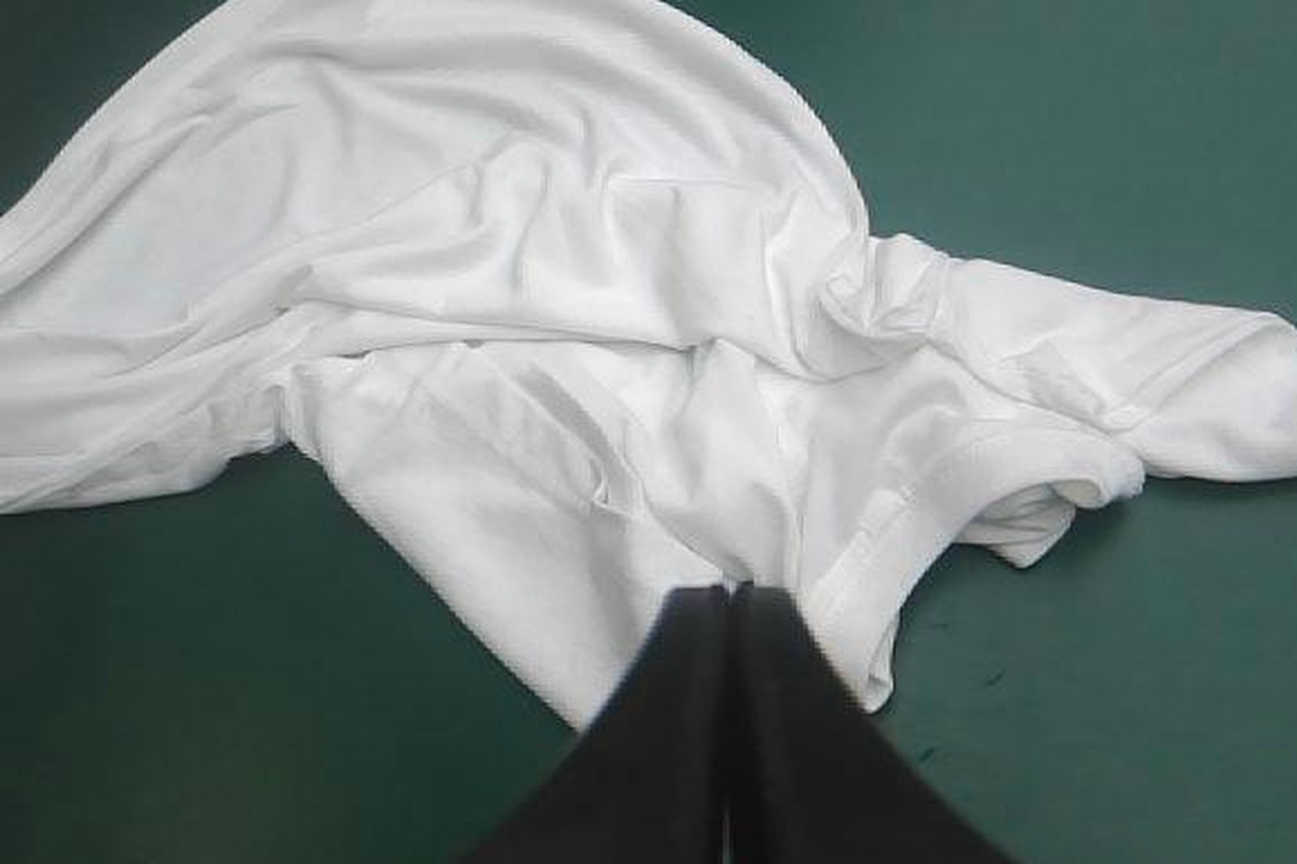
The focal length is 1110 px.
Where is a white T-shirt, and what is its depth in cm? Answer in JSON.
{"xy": [452, 218], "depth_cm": 46.7}
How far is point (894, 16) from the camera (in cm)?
48.8
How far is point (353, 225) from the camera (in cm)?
47.0
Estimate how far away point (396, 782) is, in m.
0.385
